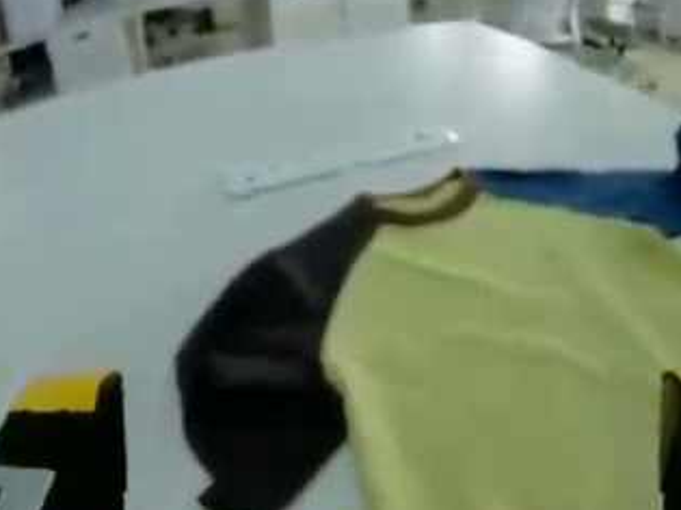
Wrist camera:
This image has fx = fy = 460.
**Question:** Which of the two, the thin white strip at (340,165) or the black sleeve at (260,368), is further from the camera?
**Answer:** The thin white strip

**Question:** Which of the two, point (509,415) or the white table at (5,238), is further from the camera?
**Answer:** The white table at (5,238)

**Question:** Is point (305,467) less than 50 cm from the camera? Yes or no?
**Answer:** Yes

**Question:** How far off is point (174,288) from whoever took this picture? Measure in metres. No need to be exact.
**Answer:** 0.39 m

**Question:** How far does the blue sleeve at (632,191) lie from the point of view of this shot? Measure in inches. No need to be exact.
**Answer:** 17 in

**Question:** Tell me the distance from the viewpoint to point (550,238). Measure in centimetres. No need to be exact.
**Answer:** 40 cm

